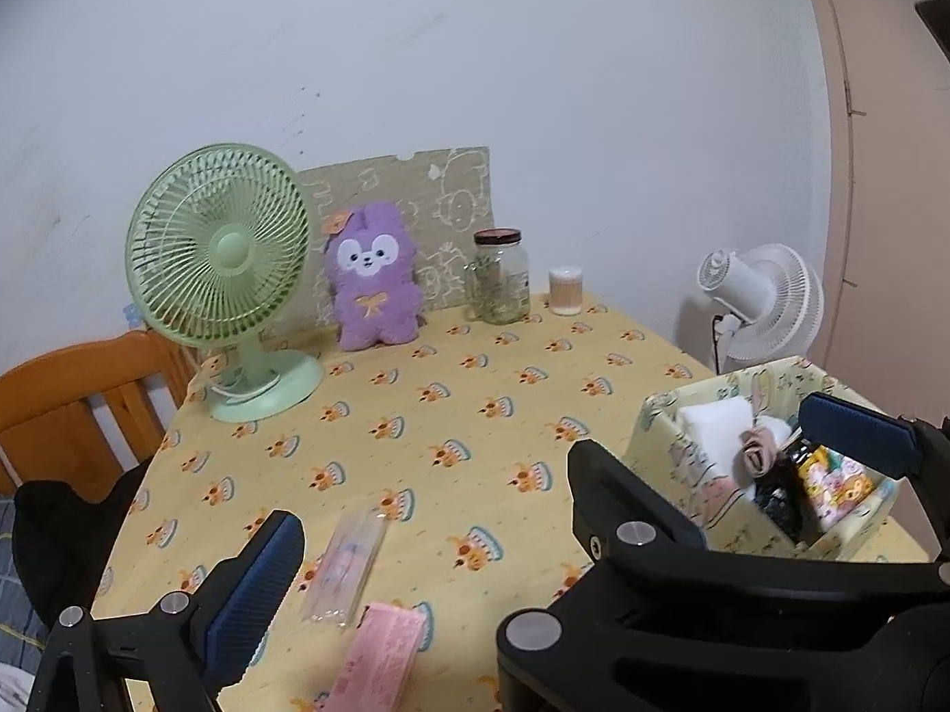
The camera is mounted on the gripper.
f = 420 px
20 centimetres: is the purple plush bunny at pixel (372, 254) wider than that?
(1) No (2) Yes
1
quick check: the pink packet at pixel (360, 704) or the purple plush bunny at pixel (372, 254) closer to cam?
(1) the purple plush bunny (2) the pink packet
2
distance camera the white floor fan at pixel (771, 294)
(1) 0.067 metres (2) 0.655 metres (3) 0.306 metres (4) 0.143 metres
2
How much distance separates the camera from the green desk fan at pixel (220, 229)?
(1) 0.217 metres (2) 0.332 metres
2
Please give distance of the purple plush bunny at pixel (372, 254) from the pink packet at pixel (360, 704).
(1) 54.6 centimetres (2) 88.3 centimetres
1
